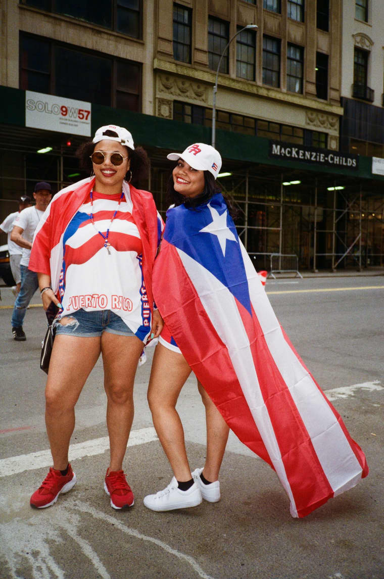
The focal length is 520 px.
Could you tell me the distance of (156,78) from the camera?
73.9 ft

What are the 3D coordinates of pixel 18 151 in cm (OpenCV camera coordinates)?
(-586, -468, 1767)

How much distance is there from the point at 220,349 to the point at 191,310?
0.82 feet

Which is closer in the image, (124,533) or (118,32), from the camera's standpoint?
(124,533)

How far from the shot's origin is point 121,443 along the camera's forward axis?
288 cm

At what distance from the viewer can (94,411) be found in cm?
431

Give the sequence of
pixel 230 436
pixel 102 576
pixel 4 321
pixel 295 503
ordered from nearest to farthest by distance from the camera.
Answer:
pixel 102 576
pixel 295 503
pixel 230 436
pixel 4 321

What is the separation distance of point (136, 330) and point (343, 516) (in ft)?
4.74

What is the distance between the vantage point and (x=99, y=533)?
2482mm

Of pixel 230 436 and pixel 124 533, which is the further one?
pixel 230 436

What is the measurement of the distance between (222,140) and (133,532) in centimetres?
1858

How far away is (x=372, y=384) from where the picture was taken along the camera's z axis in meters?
5.23

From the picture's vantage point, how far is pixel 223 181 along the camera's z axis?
79.5ft

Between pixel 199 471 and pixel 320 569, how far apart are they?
92 centimetres

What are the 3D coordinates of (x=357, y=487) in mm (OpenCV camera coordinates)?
(960, 1148, 3031)

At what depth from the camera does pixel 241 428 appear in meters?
2.68

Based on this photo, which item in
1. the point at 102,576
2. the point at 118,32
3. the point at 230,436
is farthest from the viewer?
the point at 118,32

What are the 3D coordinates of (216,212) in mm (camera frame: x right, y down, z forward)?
(126, -402, 2742)

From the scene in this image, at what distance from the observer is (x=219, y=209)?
9.08 feet

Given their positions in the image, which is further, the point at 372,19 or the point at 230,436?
the point at 372,19

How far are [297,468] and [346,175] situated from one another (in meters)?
23.2

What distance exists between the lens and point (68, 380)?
8.62 ft

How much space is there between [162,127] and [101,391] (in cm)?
1452
